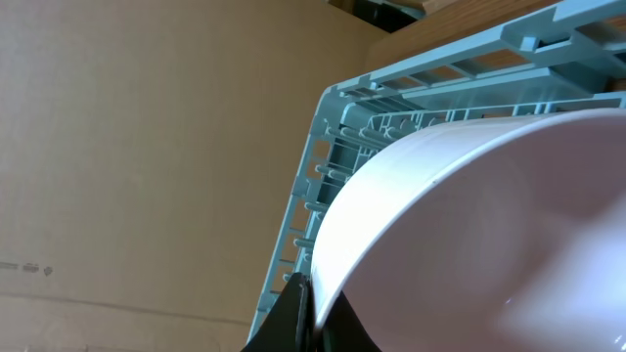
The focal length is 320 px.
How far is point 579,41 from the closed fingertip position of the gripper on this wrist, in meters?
0.18

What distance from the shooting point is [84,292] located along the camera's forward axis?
551 millimetres

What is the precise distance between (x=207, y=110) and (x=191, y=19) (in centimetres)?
15.6

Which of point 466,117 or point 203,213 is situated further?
point 203,213

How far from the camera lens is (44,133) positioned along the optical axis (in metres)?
0.50

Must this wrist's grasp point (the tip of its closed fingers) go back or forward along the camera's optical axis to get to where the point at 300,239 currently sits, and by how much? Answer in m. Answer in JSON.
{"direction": "forward", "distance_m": 0.355}

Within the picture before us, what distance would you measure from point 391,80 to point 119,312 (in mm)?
606

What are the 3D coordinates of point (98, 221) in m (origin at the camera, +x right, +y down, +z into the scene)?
(-0.371, 0.077, 0.542)

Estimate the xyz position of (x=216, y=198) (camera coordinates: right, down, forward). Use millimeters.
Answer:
(-182, 41, 594)

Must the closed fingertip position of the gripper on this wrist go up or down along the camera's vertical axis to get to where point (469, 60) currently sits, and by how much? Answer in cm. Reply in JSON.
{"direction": "up", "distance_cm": 11.6}

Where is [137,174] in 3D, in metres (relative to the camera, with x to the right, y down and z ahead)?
(-0.307, -0.004, 0.550)

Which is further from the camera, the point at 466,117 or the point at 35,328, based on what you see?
the point at 35,328

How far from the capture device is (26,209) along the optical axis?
51.0 centimetres

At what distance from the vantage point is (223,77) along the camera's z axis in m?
0.57

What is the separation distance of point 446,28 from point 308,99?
279 mm

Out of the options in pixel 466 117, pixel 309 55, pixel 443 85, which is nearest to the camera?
pixel 443 85

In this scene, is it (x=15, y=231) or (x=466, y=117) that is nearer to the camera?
(x=466, y=117)

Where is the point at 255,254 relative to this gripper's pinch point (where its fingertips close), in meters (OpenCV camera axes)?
(-0.114, 0.120, 0.533)

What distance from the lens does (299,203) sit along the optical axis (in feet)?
1.60

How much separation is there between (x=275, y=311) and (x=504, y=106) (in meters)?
0.27

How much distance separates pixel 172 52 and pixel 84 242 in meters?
0.36

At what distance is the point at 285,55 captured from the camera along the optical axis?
59.4 cm

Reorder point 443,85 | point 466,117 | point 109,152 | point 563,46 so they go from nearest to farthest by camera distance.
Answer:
point 563,46
point 443,85
point 466,117
point 109,152

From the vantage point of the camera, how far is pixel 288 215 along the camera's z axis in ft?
1.59

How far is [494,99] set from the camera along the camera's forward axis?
25.7 cm

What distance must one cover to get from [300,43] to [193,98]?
0.733 ft

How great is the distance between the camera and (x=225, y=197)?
59.8 cm
